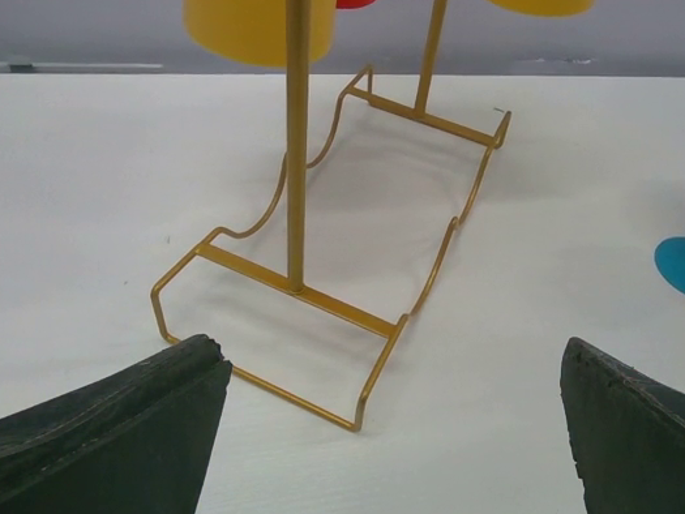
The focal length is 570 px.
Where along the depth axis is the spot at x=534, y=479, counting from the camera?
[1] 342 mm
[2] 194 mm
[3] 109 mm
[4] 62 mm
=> [1]
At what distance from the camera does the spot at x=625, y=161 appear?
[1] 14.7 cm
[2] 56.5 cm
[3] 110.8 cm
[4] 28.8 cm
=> [2]
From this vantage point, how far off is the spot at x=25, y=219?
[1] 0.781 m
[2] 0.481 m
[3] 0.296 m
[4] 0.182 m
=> [2]
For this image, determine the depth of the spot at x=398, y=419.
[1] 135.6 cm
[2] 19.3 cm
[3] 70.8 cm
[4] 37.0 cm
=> [4]
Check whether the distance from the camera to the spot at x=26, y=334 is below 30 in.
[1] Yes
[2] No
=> [1]
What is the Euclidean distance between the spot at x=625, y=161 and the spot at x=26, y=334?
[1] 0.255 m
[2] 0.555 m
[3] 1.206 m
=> [2]
